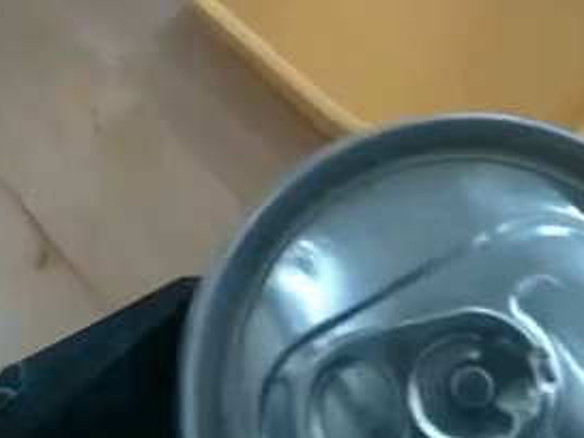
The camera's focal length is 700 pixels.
> If I'm looking through this camera, how far away is the silver soda can at pixel (469, 381), in m? Digits only.
0.080
> Is it the case that the spot at pixel (179, 93) is closer to the camera than the spot at pixel (217, 428)? Reply YES or NO.
NO.
> Identify whichever of the spot at pixel (241, 346) and the spot at pixel (374, 48) lies farther from the camera.
spot at pixel (374, 48)
> is the spot at pixel (344, 273) closer than 0.2 m to the camera
Reply YES or NO.
YES.
> I'd like to know how much farther the spot at pixel (28, 196) is than the spot at pixel (460, 127) from where the camera is. Measure in m. Digits only.
0.124
> Based on this photo, what's the distance between the spot at pixel (460, 127) and the silver soda can at pixel (469, 381), in m? Digits only.
0.031
> Can you estimate how far the spot at pixel (241, 346) is from the spot at pixel (217, 428), in m? Digits only.
0.010
